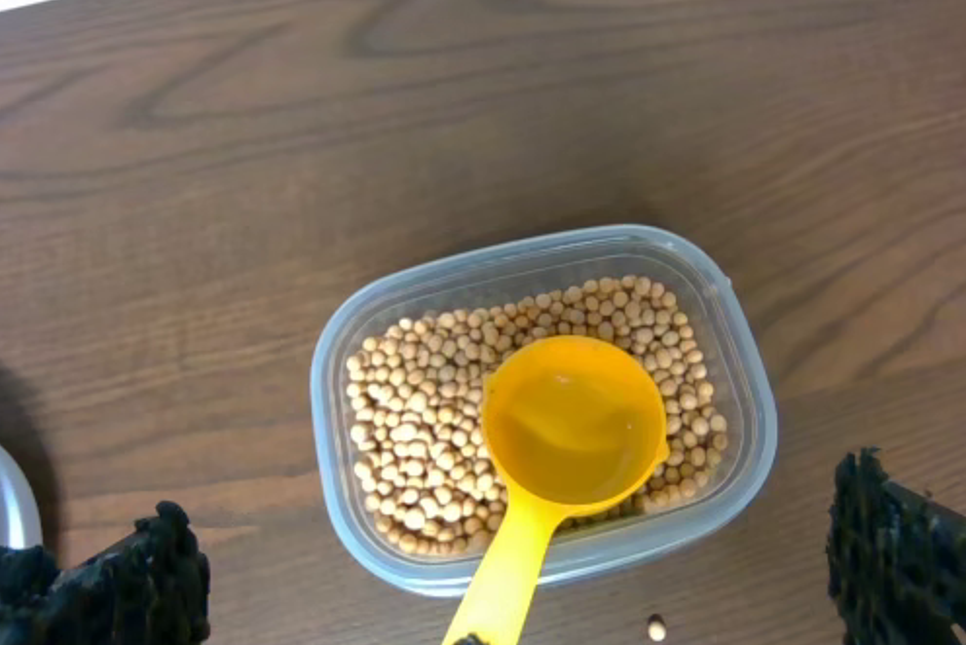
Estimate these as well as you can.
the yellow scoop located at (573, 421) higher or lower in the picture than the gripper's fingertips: higher
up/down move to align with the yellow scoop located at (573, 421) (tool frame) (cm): down by 5.8
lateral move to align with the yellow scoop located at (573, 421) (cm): right by 2.9
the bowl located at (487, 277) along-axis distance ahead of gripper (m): 0.161
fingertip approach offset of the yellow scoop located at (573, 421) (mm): 125
